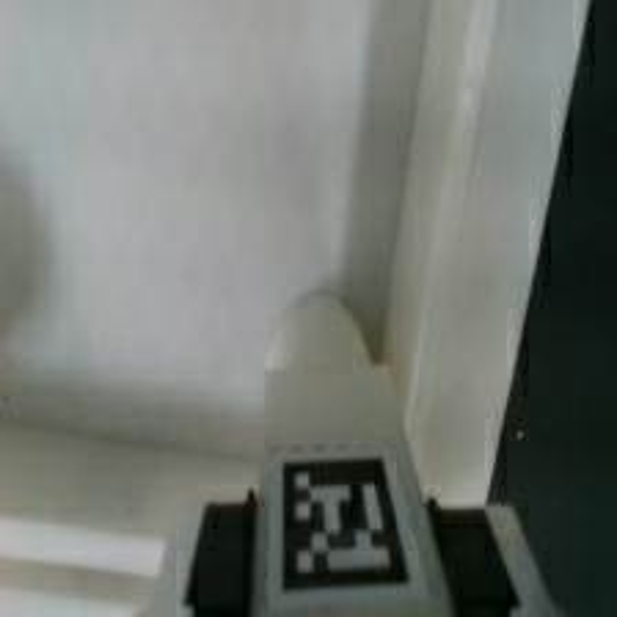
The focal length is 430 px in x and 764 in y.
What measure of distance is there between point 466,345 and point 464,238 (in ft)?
0.053

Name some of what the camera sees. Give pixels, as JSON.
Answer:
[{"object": "leg", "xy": [337, 414]}]

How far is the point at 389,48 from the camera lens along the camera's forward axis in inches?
4.68

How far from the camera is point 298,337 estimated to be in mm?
123

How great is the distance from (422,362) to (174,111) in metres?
0.075

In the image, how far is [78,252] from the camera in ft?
0.398

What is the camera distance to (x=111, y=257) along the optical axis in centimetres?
12.2

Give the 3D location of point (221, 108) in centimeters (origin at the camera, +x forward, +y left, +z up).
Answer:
(11.8, 2.5, 3.0)

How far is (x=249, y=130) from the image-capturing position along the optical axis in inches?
4.71

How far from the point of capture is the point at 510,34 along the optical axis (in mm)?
96

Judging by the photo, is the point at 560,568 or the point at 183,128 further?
the point at 560,568

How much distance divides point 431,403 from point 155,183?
0.266 feet

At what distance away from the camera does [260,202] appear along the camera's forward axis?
12.4 cm

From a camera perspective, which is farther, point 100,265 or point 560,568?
point 560,568

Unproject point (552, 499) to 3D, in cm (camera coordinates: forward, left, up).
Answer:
(15.9, -8.7, -4.0)

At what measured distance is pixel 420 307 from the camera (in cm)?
10.8

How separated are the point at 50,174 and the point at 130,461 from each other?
5.0cm
